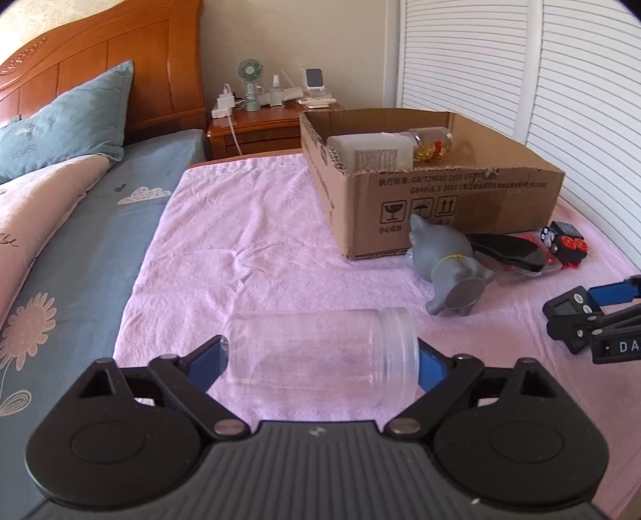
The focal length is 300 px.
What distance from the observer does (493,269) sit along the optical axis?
0.746ft

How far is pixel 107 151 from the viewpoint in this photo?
674 millimetres

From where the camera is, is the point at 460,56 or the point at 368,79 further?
the point at 368,79

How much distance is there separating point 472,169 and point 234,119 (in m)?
0.891

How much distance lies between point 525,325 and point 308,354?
17.3cm

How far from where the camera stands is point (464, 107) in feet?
2.584

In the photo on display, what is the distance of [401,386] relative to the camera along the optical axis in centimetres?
11.6

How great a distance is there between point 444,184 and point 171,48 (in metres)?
1.089

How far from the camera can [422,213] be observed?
8.76 inches

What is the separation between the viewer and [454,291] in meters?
0.174

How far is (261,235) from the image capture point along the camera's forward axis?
0.900 ft

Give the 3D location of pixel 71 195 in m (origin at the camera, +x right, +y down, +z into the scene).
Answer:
(-0.581, -0.175, 0.516)

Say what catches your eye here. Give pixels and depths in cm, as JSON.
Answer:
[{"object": "pink towel", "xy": [240, 240], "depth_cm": 26.9}]

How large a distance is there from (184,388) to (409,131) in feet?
1.251

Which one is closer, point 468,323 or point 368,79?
point 468,323

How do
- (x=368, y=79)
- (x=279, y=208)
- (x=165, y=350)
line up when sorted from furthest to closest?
(x=368, y=79) → (x=279, y=208) → (x=165, y=350)

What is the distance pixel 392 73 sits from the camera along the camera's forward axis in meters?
1.122

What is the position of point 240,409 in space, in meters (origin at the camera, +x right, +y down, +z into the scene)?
(-0.041, 0.077, 0.148)
